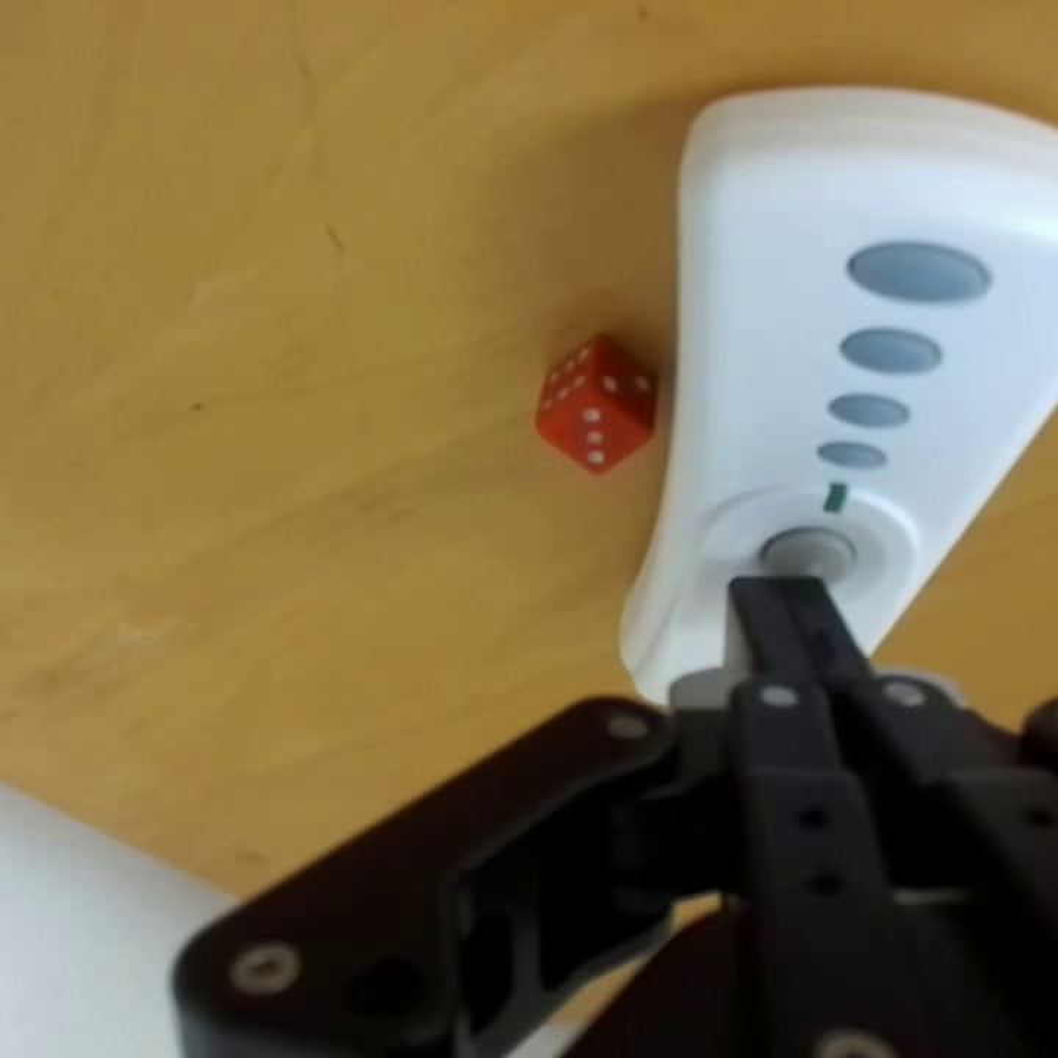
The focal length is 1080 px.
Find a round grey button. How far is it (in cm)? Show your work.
Location: (933, 274)
Edges: (850, 272), (988, 272)
Size in the image = 988 - 850 = 138 px
True size ~ 1.7 cm
Distance from the camera = focal length * true size / size in the image = 1080 * 1.7 / 138 = 13.3 cm
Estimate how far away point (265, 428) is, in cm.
21.2
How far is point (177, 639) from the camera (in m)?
0.276
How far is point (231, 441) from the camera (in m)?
0.217
